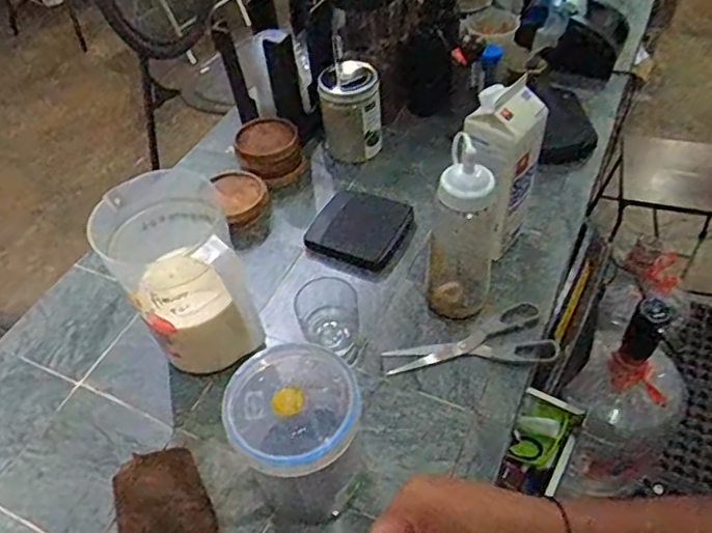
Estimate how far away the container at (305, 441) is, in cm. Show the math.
Opposite edges: (293, 343), (293, 520)
Real size across the view ≈ 16.7 cm
Apparent size = 520 - 343 = 177 px
Focal length ≈ 610 px
Depth = focal length · real size / apparent size = 610 · 16.7 / 177 = 57.6 cm
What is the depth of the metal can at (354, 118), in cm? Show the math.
Opposite edges: (348, 59), (353, 163)
Real size across the view ≈ 16.1 cm
Apparent size = √((353 - 348)² + (163 - 59)²) = 104 px
Depth = focal length · real size / apparent size = 610 · 16.1 / 104 = 94.4 cm
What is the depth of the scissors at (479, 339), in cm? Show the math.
Opposite edges: (380, 355), (554, 340)
Real size across the view ≈ 20.9 cm
Apparent size = √((554 - 380)² + (355 - 340)²) = 175 px
Depth = focal length · real size / apparent size = 610 · 20.9 / 175 = 72.9 cm
